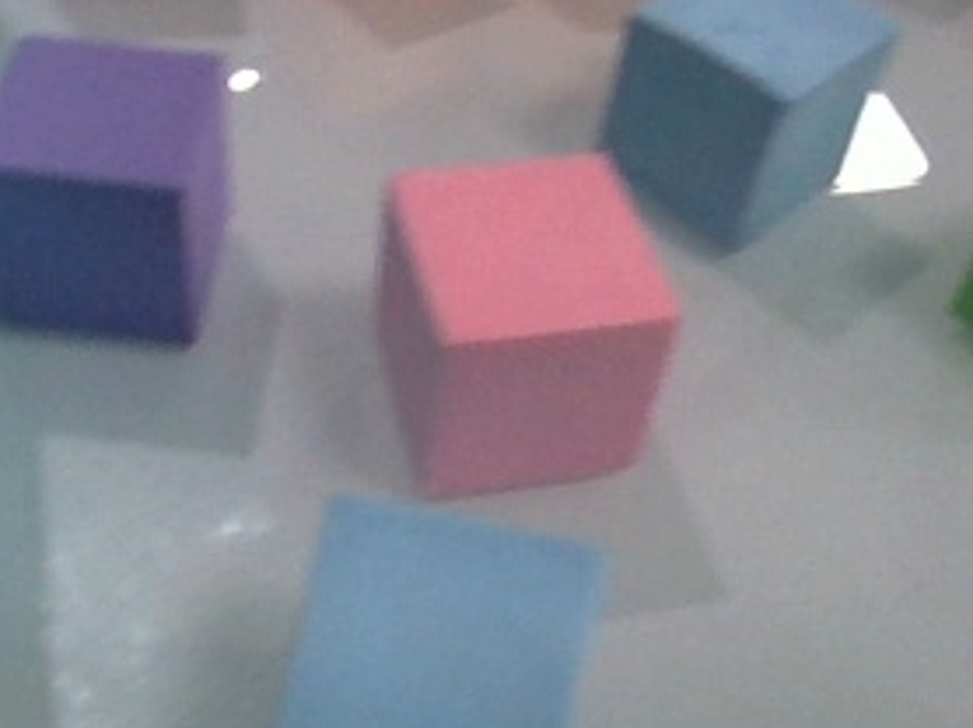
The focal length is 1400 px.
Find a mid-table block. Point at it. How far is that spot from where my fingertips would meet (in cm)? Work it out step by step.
Where the fingertips would meet: pixel (443, 727), depth: about 10.2 cm
Mid-table block: pixel (747, 92), depth: about 39.5 cm
Forward = object depth - fingertip depth = 39.5 - 10.2 = 29.3 cm
Right of the fingertips: about 11.2 cm
Down from the fingertips: about -11.8 cm
Distance = sqrt(forward^2 + right^2 + down^2) = sqrt(29.3^2 + 11.2^2 + (-11.8)^2) = 33.5 cm
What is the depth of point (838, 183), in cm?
45.8
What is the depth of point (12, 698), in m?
0.33
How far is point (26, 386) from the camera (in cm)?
39.1
